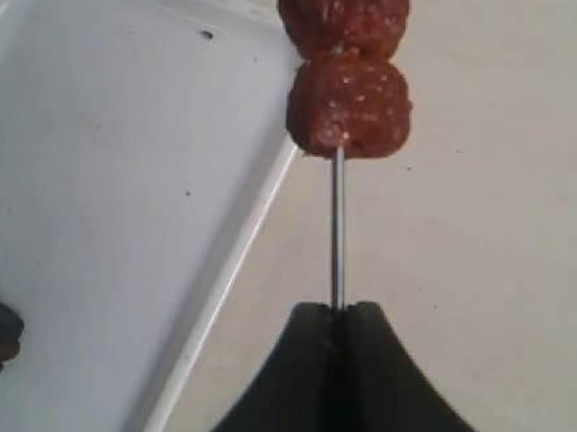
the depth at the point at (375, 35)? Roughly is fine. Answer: 11 cm
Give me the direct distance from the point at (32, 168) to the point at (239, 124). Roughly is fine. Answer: 11 cm
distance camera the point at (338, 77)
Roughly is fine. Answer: 11 cm
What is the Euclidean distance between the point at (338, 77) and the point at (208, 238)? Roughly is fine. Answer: 18 cm
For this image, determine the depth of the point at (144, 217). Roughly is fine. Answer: 30 cm
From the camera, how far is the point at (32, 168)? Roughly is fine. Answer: 32 cm
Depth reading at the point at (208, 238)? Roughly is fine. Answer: 28 cm
